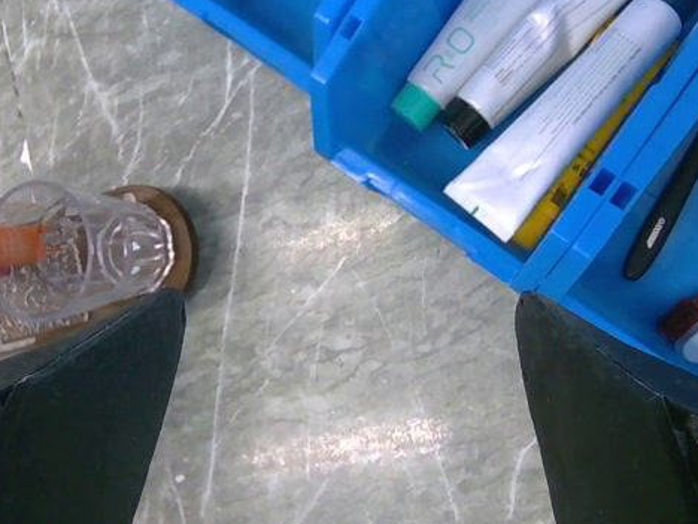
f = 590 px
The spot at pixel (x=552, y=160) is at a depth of 31.2 centimeters.
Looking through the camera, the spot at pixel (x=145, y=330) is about 12.7 centimeters away.
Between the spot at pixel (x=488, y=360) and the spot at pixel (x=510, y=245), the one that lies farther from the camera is the spot at pixel (x=488, y=360).
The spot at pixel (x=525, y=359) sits 14.1 centimeters from the camera.
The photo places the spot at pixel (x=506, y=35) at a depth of 34.6 centimeters.
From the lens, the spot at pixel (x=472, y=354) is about 38.2 centimeters away.
